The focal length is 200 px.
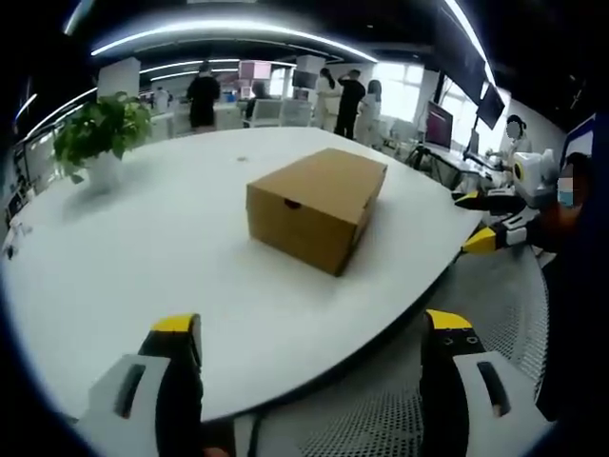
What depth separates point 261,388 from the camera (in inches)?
5.56

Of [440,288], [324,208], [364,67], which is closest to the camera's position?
[324,208]

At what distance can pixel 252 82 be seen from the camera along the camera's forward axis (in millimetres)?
2674

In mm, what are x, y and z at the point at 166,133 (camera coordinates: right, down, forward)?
(-2153, -1377, 2143)

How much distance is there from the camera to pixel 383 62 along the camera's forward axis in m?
3.921

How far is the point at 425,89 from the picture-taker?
135.62 inches

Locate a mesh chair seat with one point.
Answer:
[400,400]

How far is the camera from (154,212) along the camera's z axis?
1.060 feet

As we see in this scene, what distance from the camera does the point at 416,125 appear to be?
3898mm

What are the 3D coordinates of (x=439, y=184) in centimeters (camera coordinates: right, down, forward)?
(54.6, -18.4, 72.4)

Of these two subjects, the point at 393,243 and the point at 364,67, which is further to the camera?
the point at 364,67

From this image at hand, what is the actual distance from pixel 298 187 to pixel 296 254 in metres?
0.096

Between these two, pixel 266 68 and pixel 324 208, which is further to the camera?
pixel 266 68

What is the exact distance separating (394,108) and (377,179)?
5229 mm

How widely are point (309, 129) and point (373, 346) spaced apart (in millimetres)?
1305

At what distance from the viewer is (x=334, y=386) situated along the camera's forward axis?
0.525ft

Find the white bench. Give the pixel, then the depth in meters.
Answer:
(144, 257), 0.233 meters

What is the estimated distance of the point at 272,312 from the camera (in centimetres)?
21.5

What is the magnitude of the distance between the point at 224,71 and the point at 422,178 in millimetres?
6081
